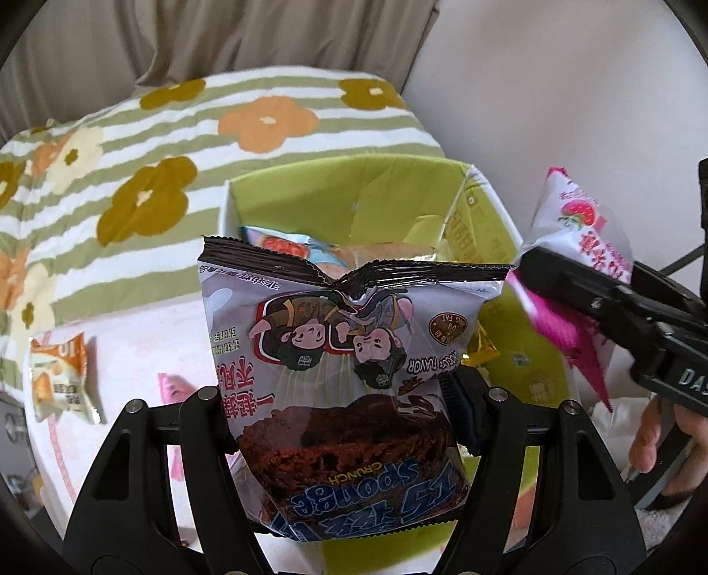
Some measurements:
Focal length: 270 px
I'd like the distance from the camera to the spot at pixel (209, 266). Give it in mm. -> 72 millimeters
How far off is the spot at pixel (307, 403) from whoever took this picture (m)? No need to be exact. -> 0.07 meters
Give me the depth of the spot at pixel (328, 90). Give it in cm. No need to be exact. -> 80 centimeters
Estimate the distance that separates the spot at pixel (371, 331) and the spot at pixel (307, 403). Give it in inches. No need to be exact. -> 1 inch
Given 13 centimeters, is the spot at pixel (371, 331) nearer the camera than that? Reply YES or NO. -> YES
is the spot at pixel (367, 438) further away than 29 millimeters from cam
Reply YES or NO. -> YES
